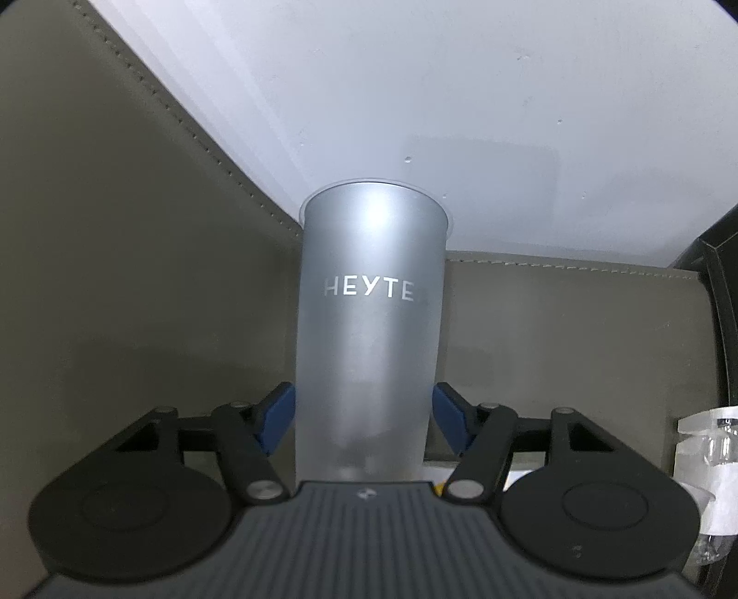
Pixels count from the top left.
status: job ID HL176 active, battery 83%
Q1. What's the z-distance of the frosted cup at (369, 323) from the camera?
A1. 12.3 centimetres.

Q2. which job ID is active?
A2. The active job ID is HL176.

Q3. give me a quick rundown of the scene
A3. A frosted cup marked HEYTE sits between the two blue-tipped fingers of a black gripper. Behind it are a grey-brown surface with stitched edges and a plain pale area. Something clear and white is partly visible at the right edge, and bits of white and yellow show behind the gripper.

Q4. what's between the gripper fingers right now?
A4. A frosted, translucent cup

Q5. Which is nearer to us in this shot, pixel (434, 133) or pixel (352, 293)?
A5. Pixel (352, 293).

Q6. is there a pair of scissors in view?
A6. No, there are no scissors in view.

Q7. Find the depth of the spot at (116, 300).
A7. 9.5 centimetres.

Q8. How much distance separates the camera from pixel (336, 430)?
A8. 12.0 centimetres.

